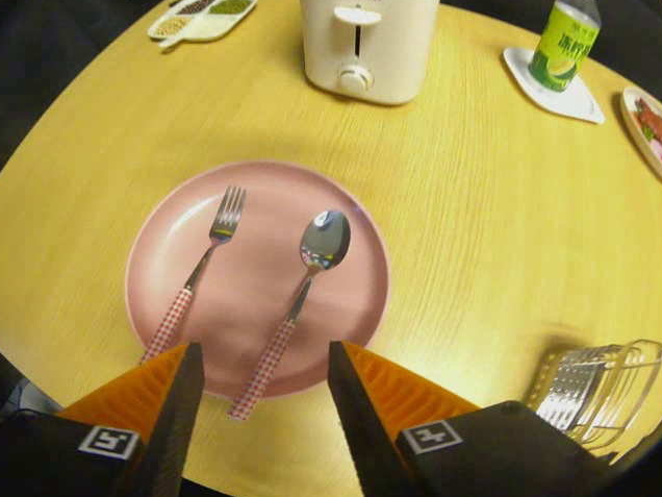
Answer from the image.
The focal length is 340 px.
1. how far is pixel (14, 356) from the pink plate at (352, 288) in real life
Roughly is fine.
The actual distance between the pink plate at (352, 288) and pixel (14, 356) is close to 38 centimeters.
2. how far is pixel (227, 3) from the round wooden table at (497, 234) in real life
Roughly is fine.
The actual distance between the round wooden table at (497, 234) and pixel (227, 3) is close to 57 centimeters.
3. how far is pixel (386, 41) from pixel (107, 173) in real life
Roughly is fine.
The actual distance between pixel (107, 173) and pixel (386, 41) is close to 33 centimeters.
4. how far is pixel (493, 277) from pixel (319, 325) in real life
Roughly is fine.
The actual distance between pixel (319, 325) and pixel (493, 277) is close to 15 centimeters.
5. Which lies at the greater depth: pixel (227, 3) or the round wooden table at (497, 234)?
Comparing how far pixel (227, 3) and the round wooden table at (497, 234) are from the camera, the farther is pixel (227, 3).
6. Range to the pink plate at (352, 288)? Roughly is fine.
The z-distance from the camera to the pink plate at (352, 288) is 26 centimeters.
